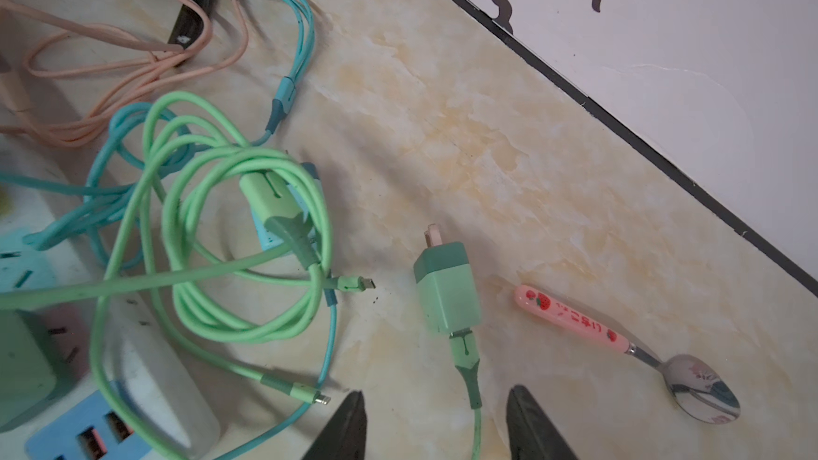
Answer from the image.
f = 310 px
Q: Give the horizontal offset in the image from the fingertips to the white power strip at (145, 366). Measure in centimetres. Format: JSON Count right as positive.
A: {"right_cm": -13.4}
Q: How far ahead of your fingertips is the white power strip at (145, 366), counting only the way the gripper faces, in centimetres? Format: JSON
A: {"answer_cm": 3.8}
